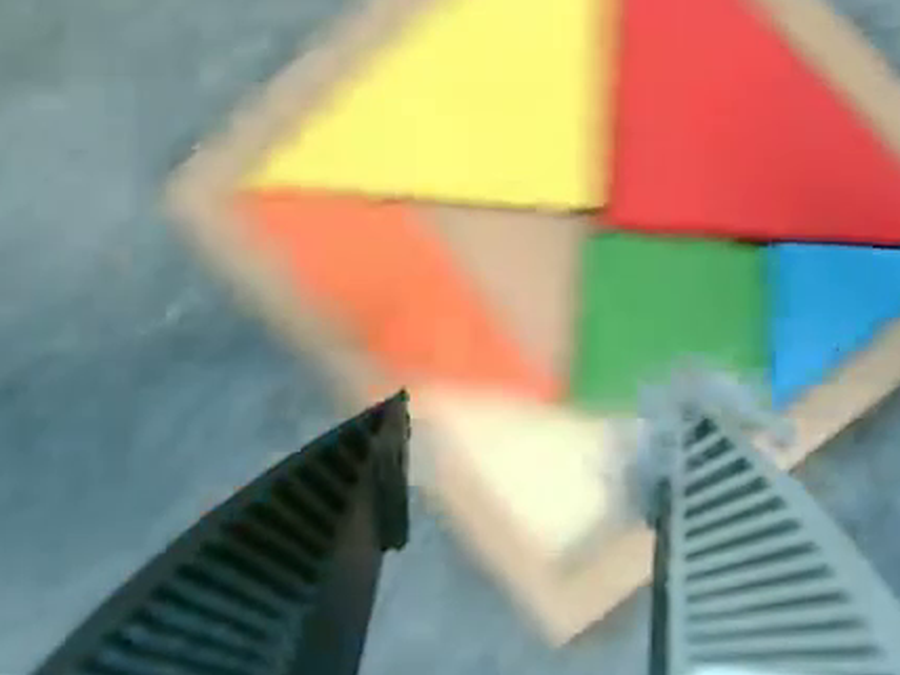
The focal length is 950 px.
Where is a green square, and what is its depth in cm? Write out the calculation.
Location: (661, 299)
Opposite edges: (580, 319), (767, 331)
Span in pixels = √((767 - 580)² + (331 - 319)²) = 187 px
True span ≈ 3.5 cm
Depth = focal length · true span / span in pixels = 950 · 3.5 / 187 = 17.8 cm
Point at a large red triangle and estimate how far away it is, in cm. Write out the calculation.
Location: (737, 146)
Opposite edges: (628, 229), (803, 62)
Span in pixels = √((803 - 628)² + (229 - 62)²) = 242 px
True span ≈ 4.4 cm
Depth = focal length · true span / span in pixels = 950 · 4.4 / 242 = 17.3 cm
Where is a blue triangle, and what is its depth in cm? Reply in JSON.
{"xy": [835, 293], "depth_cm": 17.8}
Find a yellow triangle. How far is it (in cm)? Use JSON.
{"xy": [480, 106], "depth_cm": 18.3}
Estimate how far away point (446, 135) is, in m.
0.184
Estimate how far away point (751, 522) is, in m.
0.098
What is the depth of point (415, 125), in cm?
18.4
